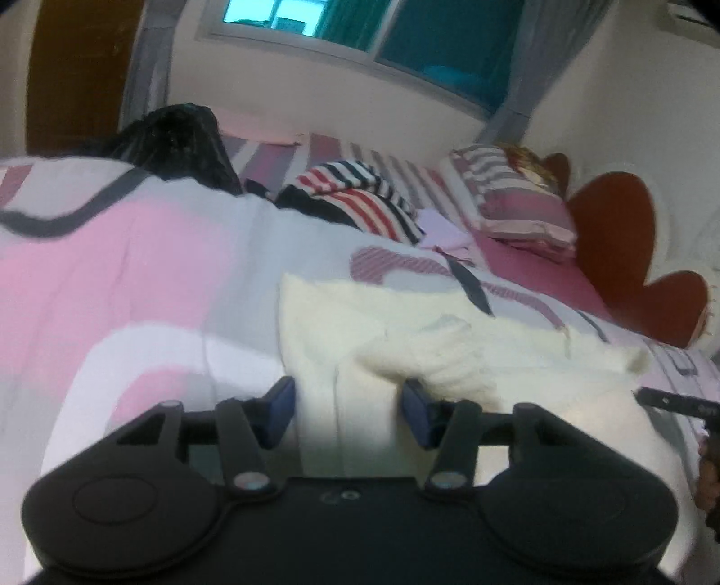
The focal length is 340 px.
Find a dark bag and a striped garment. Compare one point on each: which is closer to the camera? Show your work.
Dark bag: pixel (176, 141), depth: about 51.7 cm
Striped garment: pixel (343, 191), depth: about 70.1 cm
Depths: 51.7 < 70.1
Answer: dark bag
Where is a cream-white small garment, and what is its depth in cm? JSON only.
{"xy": [351, 342], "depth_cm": 18.2}
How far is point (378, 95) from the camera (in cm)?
145.1
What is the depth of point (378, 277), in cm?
25.6
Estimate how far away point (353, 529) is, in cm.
4.8
